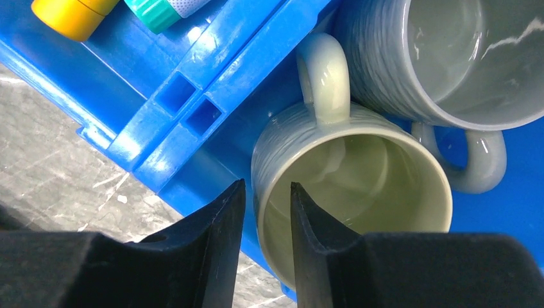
What forward advance puts the fingertips level with the blue bin at x=140, y=86?
A) 0.034 m
B) 0.074 m
C) 0.016 m
D) 0.160 m
=> B)
How much left-right adjustment before the fingers are lined up with the blue bin at x=140, y=86?
A) right: 0.088 m
B) left: 0.088 m
=> B)
